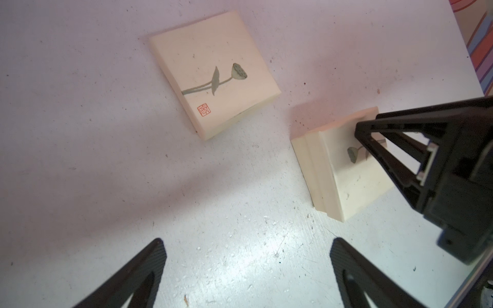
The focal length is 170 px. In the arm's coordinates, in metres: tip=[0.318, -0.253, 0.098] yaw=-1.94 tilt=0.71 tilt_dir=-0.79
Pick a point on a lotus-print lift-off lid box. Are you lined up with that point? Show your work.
Lotus-print lift-off lid box: pixel (213, 65)
Going straight down, the gripper lands at: (219, 219)
Offset right in the image ≈ -0.016 m
Offset up in the image ≈ 0.130 m
Image right, in the arm's axes = (cos(yaw), sin(yaw)) = (cos(-1.94), sin(-1.94)) = (-0.361, -0.933)
Image up, in the arm's axes = (-sin(yaw), cos(yaw)) = (0.933, -0.361)
Move = offset right · image right + offset up · image up = -0.016 · (-0.361, -0.933) + 0.130 · (0.933, -0.361) = (0.127, -0.032) m
Target = tip + move = (0.318, -0.253) + (0.127, -0.032) = (0.445, -0.285) m
Length of the move = √(0.127² + (-0.032)²) = 0.131 m
Lined up (within 0.02 m)? 0.131 ≥ 0.02, so no
